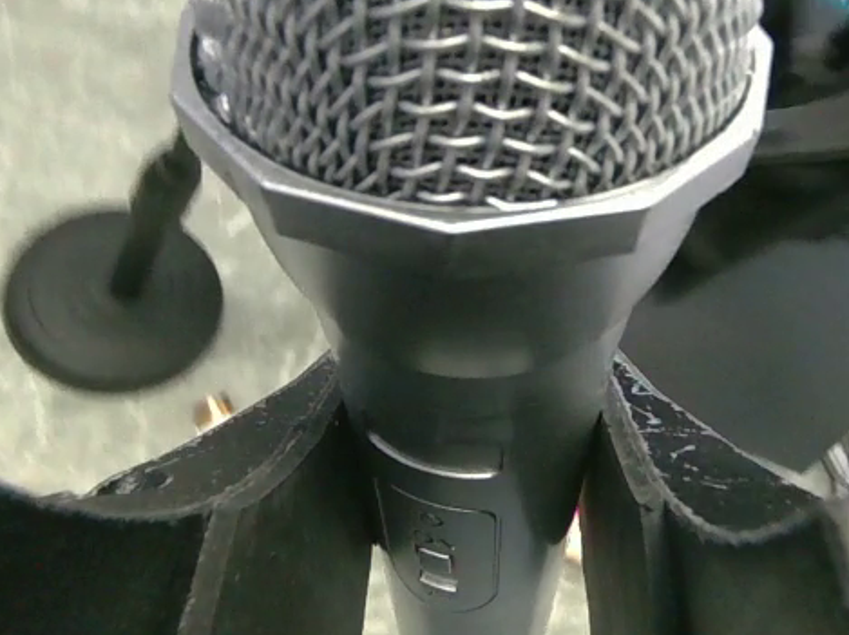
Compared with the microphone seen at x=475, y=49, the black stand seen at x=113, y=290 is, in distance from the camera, farther.
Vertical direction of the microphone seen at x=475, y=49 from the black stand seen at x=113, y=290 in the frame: up
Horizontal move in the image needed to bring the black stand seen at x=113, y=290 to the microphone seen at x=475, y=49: right.
